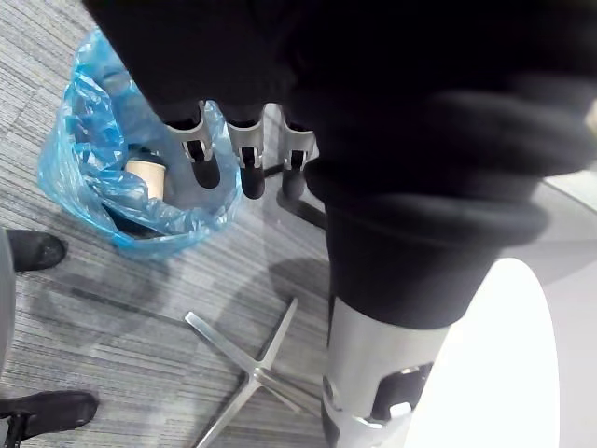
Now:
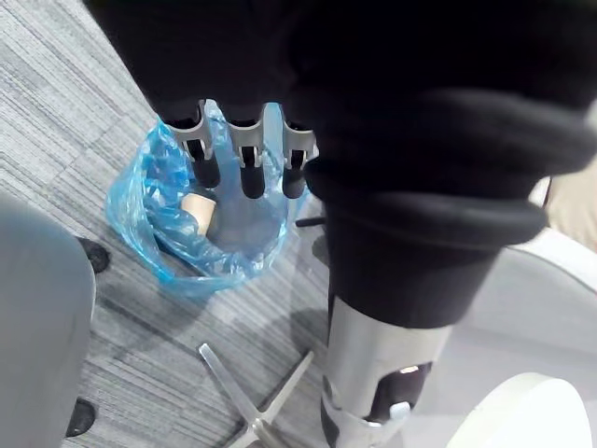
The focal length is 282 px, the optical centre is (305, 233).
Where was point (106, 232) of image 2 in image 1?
[54, 220]
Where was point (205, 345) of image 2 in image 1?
[191, 314]
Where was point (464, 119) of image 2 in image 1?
on the gripper
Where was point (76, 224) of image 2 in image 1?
[16, 218]
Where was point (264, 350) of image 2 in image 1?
[250, 306]
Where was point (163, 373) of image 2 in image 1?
[155, 348]
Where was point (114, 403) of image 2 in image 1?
[112, 386]
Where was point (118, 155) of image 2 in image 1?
[41, 135]
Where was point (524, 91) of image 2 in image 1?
on the gripper
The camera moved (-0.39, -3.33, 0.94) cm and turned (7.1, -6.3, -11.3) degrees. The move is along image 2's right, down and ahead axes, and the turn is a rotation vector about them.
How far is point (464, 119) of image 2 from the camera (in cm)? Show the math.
Same point in image 1: it moves with the camera, so can't triangulate
Depth by eye ~ 5.0 cm
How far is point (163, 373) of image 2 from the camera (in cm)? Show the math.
Same point in image 1: (155, 348)
Lens distortion: small
Without the rotation = (155, 348) rotated by (-7.1, 6.3, 11.3) degrees = (164, 354)
Parallax in y = 354 - 373 = -19 px
Pixels from centre = 354 - 233 = 121 px
Depth = (focal length * move down - pixels from centre * move ahead) / parallax = (282 * (-3.33) - 121 * 0.94) / (-19) = (-939.06 - 113.74) / (-19) = -1052.8 / (-19) = 55.4 cm
